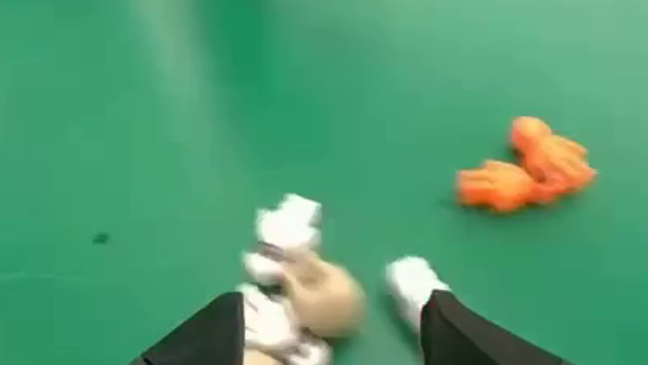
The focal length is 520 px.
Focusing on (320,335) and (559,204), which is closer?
(320,335)

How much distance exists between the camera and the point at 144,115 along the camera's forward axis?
22.8cm

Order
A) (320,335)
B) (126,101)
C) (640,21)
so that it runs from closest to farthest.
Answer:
(320,335) < (126,101) < (640,21)

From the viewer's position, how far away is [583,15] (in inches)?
11.62

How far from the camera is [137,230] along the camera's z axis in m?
0.182

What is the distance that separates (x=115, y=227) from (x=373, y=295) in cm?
9.6

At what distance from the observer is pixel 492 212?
0.633 ft

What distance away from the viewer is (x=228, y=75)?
25.0 centimetres

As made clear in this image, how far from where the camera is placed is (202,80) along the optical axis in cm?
24.6

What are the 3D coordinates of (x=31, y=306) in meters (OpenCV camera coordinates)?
(-0.096, 0.041, 0.159)

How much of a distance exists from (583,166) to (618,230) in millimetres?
27

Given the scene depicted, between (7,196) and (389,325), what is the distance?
0.154m

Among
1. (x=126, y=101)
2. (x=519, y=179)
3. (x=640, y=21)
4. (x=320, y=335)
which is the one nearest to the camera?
(x=320, y=335)

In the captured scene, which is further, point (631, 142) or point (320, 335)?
point (631, 142)

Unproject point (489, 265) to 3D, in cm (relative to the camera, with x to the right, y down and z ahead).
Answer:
(5.5, 2.8, 17.6)

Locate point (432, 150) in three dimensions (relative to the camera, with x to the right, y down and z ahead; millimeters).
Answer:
(44, -12, 216)

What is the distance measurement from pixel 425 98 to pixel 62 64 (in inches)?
7.02

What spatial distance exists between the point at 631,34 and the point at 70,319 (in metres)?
0.294

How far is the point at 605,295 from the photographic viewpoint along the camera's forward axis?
0.168 meters

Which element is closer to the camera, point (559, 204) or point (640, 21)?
point (559, 204)

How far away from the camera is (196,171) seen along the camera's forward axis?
0.669 feet

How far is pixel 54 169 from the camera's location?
20.3 centimetres

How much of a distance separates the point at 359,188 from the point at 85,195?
0.348 ft
